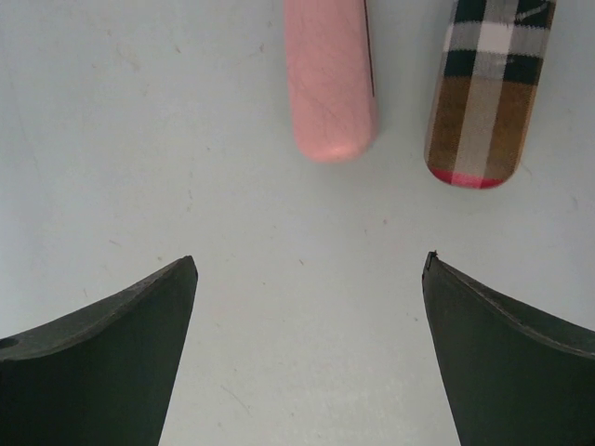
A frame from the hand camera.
Operator: The point at (x=115, y=103) further away than the point at (x=119, y=364)? Format: JSON
Robot: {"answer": true}
Operator: The point at (x=484, y=163) from the point at (x=119, y=364), distance in centimetres? Format: JSON
Robot: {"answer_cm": 23.1}
Operator: Straight-line distance, the point at (x=67, y=254) to the point at (x=115, y=103) in centimetres? Format: JSON
Robot: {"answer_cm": 16.7}
Operator: Compute the depth of the point at (x=67, y=254) in camera coordinates. (Unit: centimetres) Format: JSON
Robot: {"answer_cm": 43.2}
